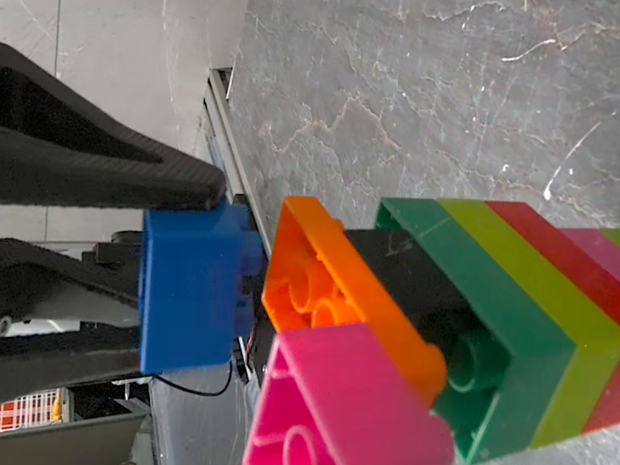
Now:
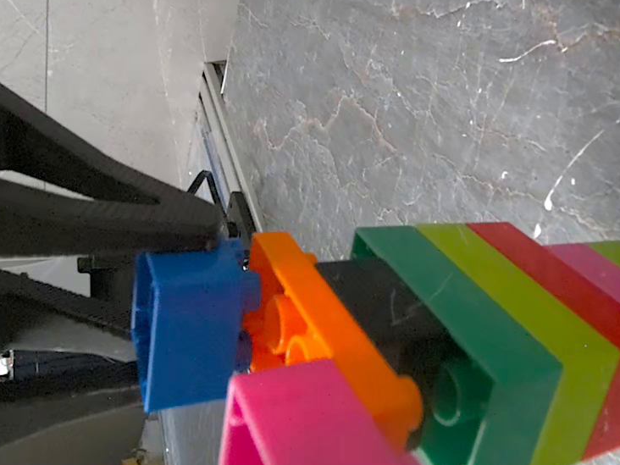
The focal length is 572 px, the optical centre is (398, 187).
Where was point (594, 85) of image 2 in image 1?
[591, 81]
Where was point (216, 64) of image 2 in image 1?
[221, 71]
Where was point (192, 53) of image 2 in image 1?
[198, 60]
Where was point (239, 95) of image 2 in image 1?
[244, 99]
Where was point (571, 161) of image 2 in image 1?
[569, 152]
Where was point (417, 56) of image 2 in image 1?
[422, 57]
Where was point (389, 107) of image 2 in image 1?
[394, 107]
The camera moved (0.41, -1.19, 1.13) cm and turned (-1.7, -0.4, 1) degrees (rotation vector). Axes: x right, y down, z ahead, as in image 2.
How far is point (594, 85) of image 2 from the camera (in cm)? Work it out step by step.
Same point in image 1: (591, 81)
Lens distortion: small, but non-square pixels can throw off triangulation
Estimated depth ≈ 21.3 cm
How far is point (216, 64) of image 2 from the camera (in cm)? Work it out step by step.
Same point in image 1: (221, 71)
Lens distortion: small, but non-square pixels can throw off triangulation
Estimated depth ≈ 71.9 cm
